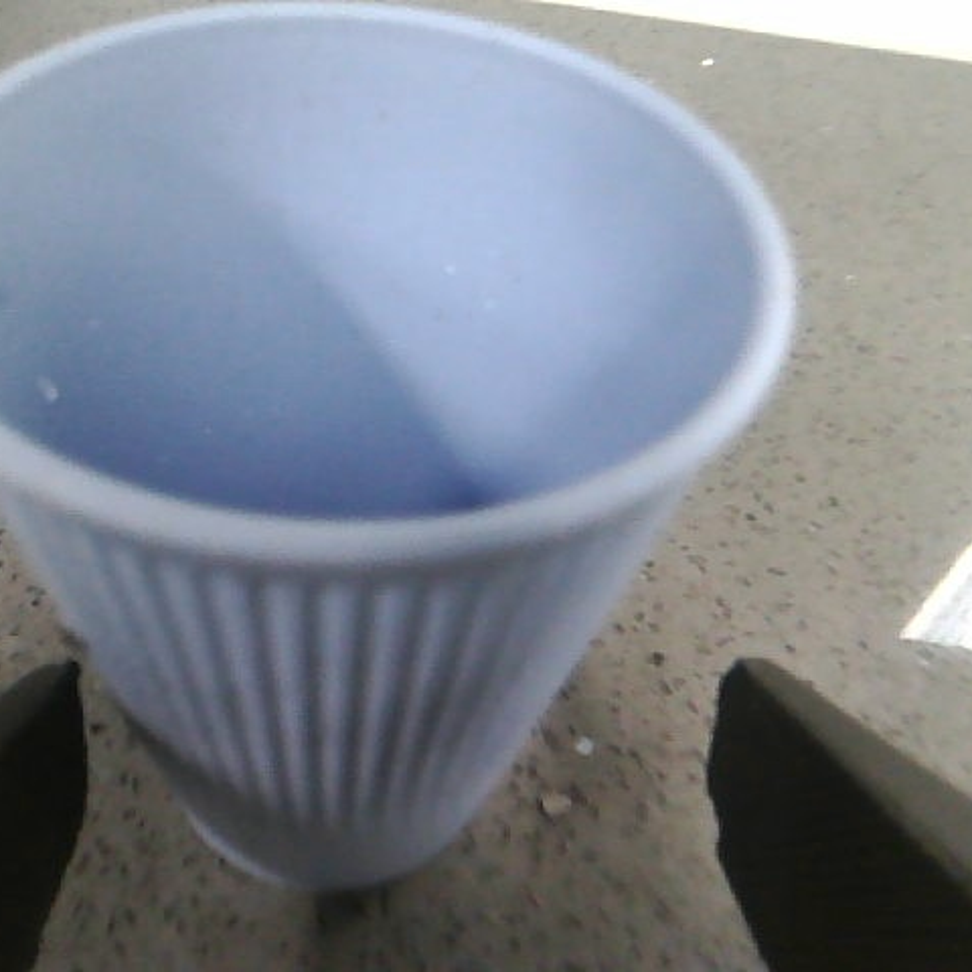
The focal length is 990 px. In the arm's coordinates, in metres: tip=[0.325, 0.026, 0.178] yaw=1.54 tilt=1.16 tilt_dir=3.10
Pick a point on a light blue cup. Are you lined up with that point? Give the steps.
Light blue cup: pixel (337, 329)
Going straight down, the gripper lands at: (417, 817)
Offset right in the picture ≈ -0.012 m
Offset up in the picture ≈ 0.058 m
Picture right, in the arm's axes = (cos(yaw), sin(yaw)) = (cos(1.54), sin(1.54)) = (0.031, 1.000)
Picture up, in the arm's axes = (-sin(yaw), cos(yaw)) = (-1.000, 0.031)
Move = offset right · picture right + offset up · picture up = -0.012 · (0.031, 1.000) + 0.058 · (-1.000, 0.031) = (-0.058, -0.010) m
Target = tip + move = (0.325, 0.026) + (-0.058, -0.010) = (0.267, 0.016) m
Length of the move = √((-0.058)² + (-0.010)²) = 0.059 m
Lined up (within 0.02 m)? 0.059 ≥ 0.02, so no
